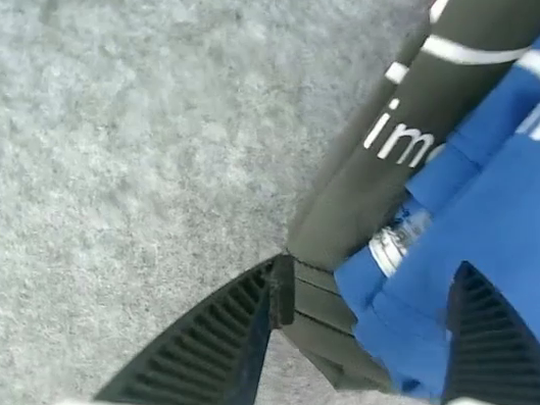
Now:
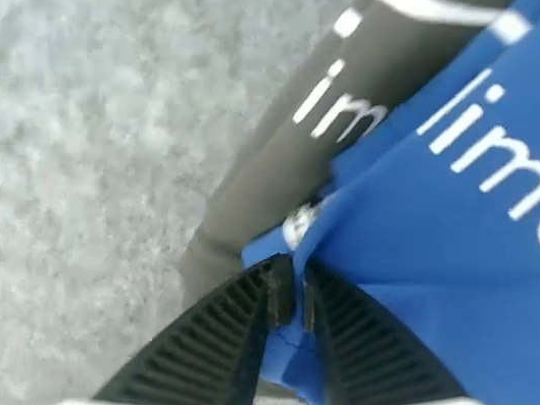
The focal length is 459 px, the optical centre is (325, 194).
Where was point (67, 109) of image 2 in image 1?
[164, 163]
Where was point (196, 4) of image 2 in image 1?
[269, 70]
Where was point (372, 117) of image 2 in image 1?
[423, 142]
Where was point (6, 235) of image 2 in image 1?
[106, 276]
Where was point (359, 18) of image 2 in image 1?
[406, 69]
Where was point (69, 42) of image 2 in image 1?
[168, 108]
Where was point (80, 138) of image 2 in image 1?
[173, 185]
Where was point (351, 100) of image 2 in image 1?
[405, 129]
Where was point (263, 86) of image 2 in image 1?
[323, 127]
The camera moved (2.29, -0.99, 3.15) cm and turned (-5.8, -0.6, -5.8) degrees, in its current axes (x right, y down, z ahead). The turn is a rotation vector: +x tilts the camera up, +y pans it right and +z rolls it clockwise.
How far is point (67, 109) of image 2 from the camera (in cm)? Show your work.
In image 1: (164, 163)
Lens distortion: small
Without the rotation = (164, 163) rotated by (5.8, 0.6, 5.8) degrees = (174, 100)
Shift in x = 174 - 67 = 107 px
Pixels from centre = 174 - 325 = -151 px
Depth = (focal length · move right - pixels from centre · move ahead) / shift = (459 · 2.29 - (-151) · 3.15) / 107 = (1051.11 - (-475.65)) / 107 = 1526.76 / 107 = 14.3 cm
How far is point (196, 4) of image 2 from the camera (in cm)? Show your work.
In image 1: (269, 70)
Lens distortion: small
Without the rotation = (269, 70) rotated by (5.8, 0.6, 5.8) degrees = (288, 14)
Shift in x = 288 - 196 = 92 px
Pixels from centre = 288 - 325 = -37 px
Depth = (focal length · move right - pixels from centre · move ahead) / shift = (459 · 2.29 - (-37) · 3.15) / 92 = (1051.11 - (-116.55)) / 92 = 1167.66 / 92 = 12.7 cm
